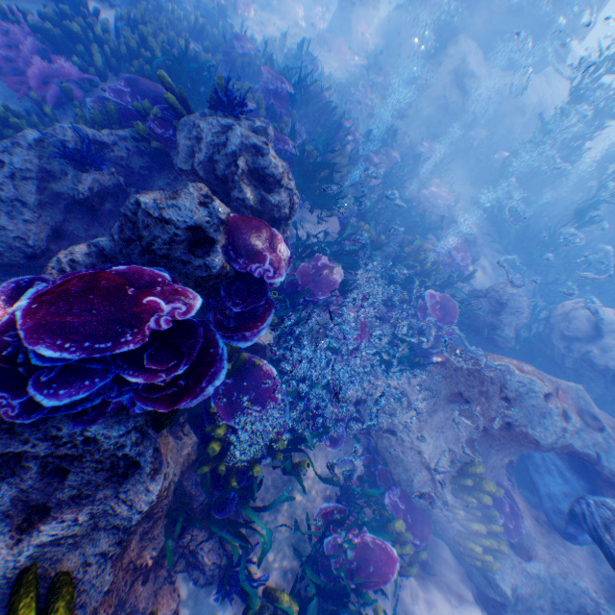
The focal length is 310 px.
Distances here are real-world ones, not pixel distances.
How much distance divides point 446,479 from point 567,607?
269 centimetres

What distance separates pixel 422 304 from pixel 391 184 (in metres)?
5.13

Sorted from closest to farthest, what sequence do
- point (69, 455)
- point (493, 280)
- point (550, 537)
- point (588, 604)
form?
1. point (69, 455)
2. point (588, 604)
3. point (550, 537)
4. point (493, 280)

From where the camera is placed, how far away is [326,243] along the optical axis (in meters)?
7.31

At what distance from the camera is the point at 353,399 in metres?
6.26

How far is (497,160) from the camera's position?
552 inches

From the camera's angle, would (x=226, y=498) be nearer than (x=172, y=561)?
No

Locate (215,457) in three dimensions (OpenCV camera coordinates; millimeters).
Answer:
(-1212, 1987, 4062)

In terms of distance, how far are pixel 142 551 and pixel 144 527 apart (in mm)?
269

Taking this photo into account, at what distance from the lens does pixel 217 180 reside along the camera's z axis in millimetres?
4043

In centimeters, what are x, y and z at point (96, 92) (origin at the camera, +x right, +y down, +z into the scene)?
(-439, -447, 641)

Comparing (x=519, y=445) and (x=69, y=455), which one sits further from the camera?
(x=519, y=445)

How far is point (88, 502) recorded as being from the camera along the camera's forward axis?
2.21 metres

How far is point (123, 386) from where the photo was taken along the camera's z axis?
7.80 ft

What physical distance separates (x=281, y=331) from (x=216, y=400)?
1593mm

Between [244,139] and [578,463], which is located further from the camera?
[578,463]

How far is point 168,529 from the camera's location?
3490 millimetres

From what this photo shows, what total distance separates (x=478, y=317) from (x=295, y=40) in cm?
1705

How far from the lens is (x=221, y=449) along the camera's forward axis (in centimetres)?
421

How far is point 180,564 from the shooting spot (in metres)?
3.55

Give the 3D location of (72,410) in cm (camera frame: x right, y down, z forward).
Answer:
(-168, 74, 220)

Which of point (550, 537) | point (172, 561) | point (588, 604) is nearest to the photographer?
point (172, 561)

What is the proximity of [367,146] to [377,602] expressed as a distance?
12340 mm
